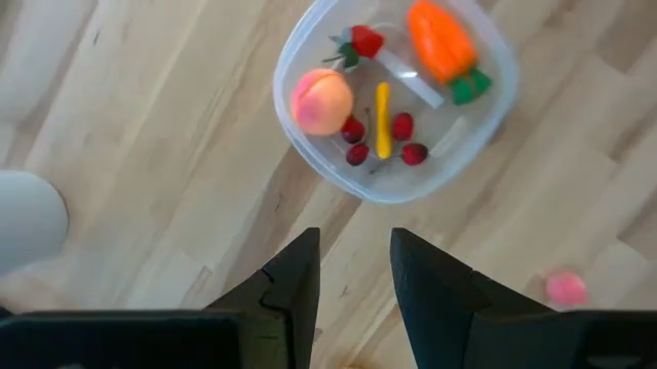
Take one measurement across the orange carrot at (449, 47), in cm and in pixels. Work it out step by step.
True size ≈ 4.1 cm
Endpoints: (422, 64), (469, 35)
Size in pixels = √((469 − 422)² + (64 − 35)²) = 55 px
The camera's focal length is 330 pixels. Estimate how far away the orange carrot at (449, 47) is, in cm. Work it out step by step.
Distance = focal length × true size ÷ size in pixels = 330 × 4.1 ÷ 55 = 24.6 cm
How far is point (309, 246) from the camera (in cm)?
8.9
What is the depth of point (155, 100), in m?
0.327
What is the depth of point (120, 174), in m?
0.345
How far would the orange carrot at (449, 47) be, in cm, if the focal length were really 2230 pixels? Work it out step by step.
Distance = focal length × true size ÷ size in pixels = 2230 × 4.1 ÷ 55 = 166.2 cm
